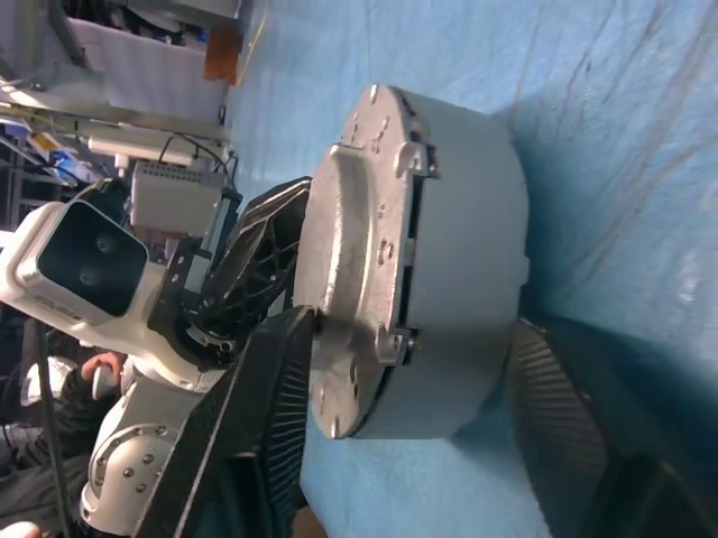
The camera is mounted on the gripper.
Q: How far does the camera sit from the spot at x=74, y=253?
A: 17 centimeters.
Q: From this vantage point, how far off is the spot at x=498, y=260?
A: 9 centimeters.
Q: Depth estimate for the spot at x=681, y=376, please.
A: 7 centimeters.
